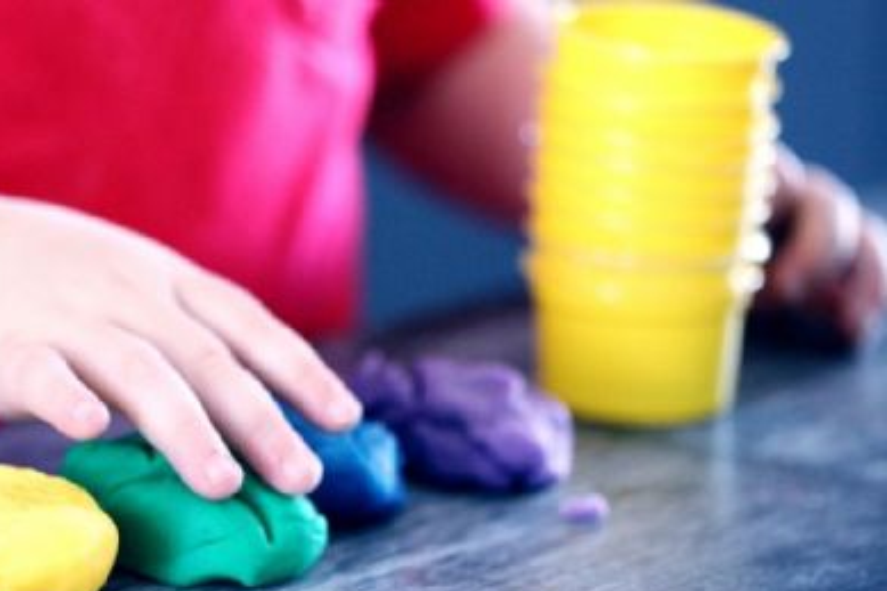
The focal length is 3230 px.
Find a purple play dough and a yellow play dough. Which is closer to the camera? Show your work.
Purple play dough: pixel (468, 423), depth ≈ 81.7 cm
Yellow play dough: pixel (3, 537), depth ≈ 72.3 cm
Compare the depths: 72.3 < 81.7
Closer to the camera: yellow play dough
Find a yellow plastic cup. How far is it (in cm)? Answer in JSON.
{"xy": [660, 87], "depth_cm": 85.9}
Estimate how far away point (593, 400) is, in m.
0.90
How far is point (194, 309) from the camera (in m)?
0.79
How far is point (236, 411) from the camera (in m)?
0.75
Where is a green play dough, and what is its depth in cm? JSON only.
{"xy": [194, 521], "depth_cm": 74.1}
